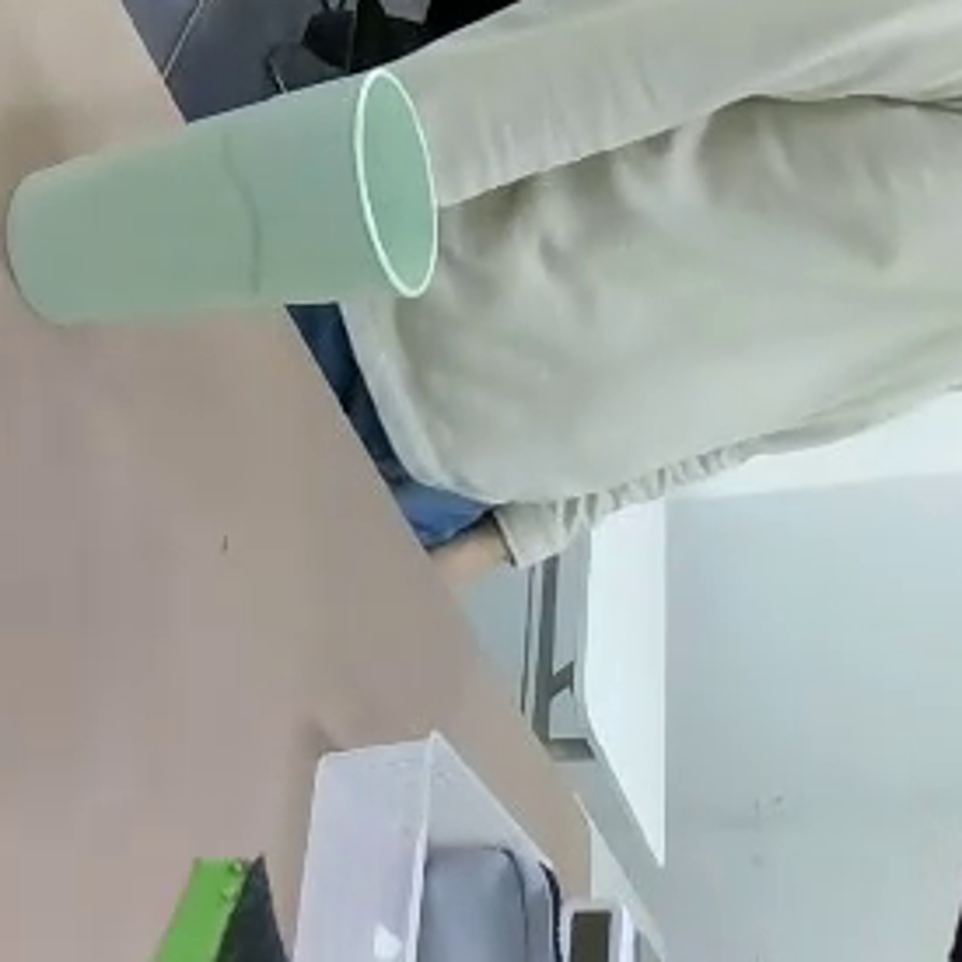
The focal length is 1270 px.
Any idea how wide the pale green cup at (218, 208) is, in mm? 70 millimeters
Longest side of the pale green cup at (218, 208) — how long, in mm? 174 millimeters
